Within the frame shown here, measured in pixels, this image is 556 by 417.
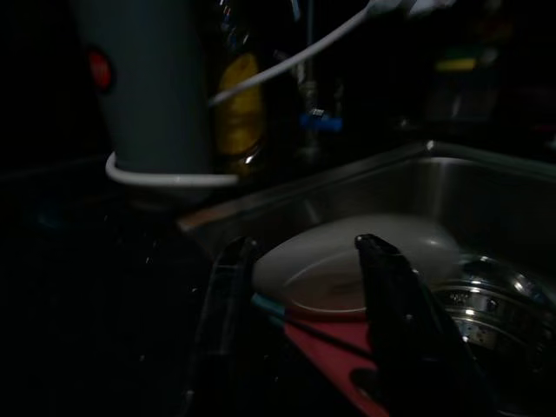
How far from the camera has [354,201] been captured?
586 millimetres

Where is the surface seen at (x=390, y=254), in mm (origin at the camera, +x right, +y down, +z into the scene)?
(28, 13, 89)

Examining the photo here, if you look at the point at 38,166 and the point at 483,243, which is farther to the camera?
the point at 483,243

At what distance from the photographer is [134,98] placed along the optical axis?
368 mm

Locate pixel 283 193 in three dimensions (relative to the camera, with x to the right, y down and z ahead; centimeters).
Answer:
(0.6, -1.7, 52.3)

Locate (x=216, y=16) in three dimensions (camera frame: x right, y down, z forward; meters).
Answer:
(-0.079, -0.239, 0.449)

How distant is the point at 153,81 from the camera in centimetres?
36.5

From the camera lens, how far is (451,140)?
2.240 feet

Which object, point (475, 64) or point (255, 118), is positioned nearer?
point (255, 118)

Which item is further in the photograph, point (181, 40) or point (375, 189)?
point (375, 189)

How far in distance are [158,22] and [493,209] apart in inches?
23.14

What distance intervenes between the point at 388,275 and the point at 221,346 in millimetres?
41

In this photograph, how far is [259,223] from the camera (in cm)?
49.0

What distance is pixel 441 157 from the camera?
65.7 cm

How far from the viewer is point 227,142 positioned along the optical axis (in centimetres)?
53.0

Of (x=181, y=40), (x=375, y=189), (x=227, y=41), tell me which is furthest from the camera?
(x=375, y=189)

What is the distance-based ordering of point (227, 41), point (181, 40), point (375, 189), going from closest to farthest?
point (181, 40) → point (227, 41) → point (375, 189)

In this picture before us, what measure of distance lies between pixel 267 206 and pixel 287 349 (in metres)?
0.310

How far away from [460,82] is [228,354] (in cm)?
83.6

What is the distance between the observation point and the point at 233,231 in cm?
46.8

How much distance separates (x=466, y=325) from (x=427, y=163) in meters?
0.333

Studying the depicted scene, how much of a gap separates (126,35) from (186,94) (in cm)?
7.9

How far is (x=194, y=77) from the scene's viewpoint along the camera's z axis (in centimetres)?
39.7
